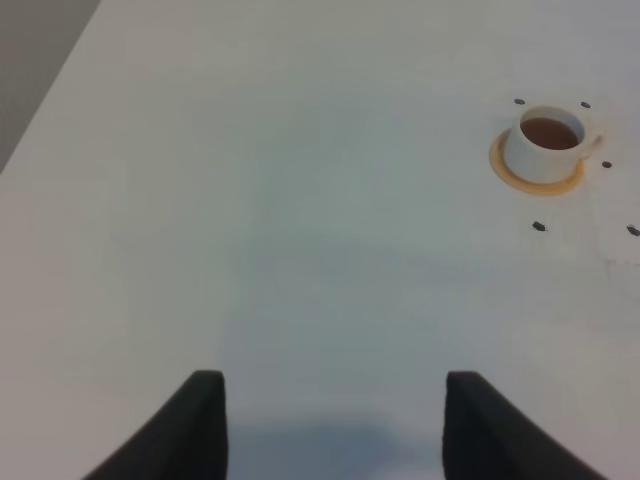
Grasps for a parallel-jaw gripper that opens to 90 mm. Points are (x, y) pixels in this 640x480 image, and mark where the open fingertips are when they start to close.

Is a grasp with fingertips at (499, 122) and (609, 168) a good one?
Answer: Yes

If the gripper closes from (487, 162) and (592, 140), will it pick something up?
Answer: Yes

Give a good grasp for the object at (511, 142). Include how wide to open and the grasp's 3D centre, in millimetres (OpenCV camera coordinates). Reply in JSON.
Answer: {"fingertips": [[492, 138], [597, 170]], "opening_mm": 77, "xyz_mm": [162, -66, 452]}

